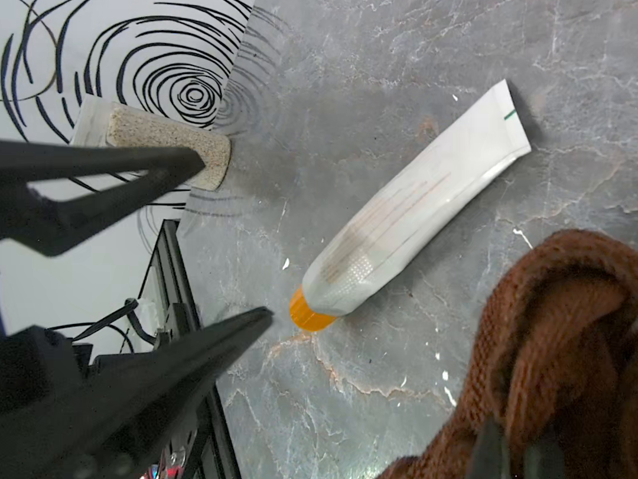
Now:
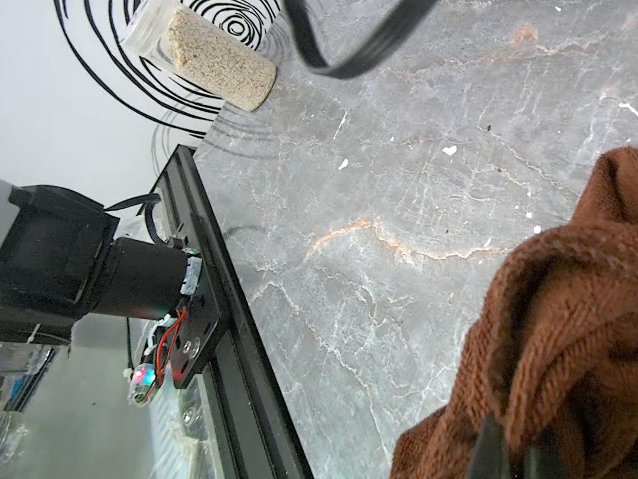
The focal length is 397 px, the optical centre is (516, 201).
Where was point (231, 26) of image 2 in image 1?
[189, 95]
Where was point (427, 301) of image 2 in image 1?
[358, 440]
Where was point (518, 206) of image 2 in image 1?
[428, 342]
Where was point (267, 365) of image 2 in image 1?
out of view
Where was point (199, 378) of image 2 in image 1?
out of view
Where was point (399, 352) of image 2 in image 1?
out of view
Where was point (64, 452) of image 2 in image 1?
out of view
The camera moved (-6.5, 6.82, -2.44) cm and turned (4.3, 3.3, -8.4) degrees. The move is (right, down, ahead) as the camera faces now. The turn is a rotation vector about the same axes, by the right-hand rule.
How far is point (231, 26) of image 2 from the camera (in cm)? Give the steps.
In image 1: (189, 95)
Lens distortion: small, but non-square pixels can throw off triangulation
Depth ~ 58.9 cm
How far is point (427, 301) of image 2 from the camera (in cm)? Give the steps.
In image 1: (358, 440)
Lens distortion: small, but non-square pixels can throw off triangulation
Depth ~ 22.2 cm
